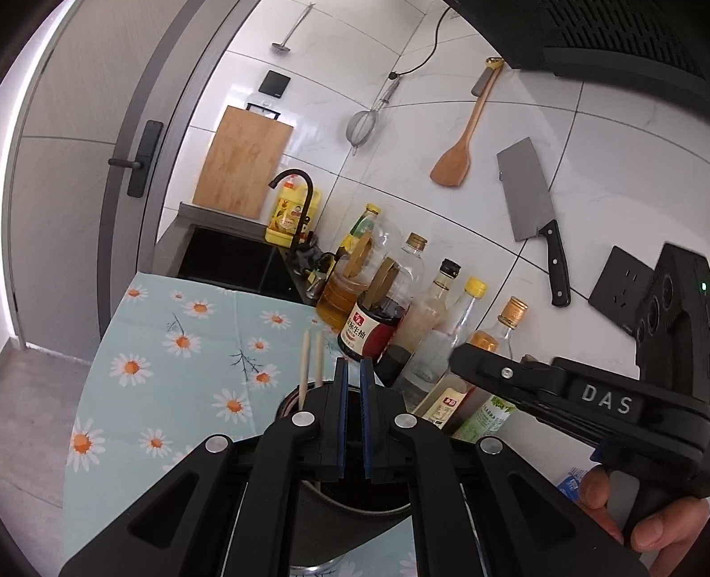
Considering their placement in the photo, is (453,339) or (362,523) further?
(453,339)

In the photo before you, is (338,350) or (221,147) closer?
(338,350)

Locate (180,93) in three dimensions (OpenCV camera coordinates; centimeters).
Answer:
(-59.0, -66.9, 62.1)

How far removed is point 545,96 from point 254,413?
0.716 m

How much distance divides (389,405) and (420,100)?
84.5 centimetres

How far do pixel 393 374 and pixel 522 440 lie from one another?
0.824ft

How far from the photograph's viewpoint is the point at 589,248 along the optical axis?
278mm

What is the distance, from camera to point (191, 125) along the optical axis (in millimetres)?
695

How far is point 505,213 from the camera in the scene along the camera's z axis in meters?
0.409

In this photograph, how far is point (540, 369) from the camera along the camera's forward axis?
0.093 metres

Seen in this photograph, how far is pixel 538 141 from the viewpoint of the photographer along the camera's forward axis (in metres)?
0.356

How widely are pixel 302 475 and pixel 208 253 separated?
0.935 m

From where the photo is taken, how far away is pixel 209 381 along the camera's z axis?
1.035 ft

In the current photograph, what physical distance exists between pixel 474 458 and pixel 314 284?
2.095 ft

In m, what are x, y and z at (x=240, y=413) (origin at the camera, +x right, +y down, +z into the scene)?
(-0.142, 0.153, 0.296)

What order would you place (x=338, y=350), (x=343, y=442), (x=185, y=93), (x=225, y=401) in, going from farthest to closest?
(x=185, y=93) > (x=338, y=350) > (x=225, y=401) > (x=343, y=442)

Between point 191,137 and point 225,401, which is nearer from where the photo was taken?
point 225,401

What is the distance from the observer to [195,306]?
43.9 cm

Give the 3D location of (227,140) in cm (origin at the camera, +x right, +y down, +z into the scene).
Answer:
(-42.5, -49.8, 76.0)

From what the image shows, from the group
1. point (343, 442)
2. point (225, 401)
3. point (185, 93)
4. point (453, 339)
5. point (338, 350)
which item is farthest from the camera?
point (185, 93)

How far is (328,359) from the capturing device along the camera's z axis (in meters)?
0.484

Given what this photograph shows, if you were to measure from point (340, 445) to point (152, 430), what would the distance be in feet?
0.889

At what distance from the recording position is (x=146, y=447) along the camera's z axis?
0.186 m
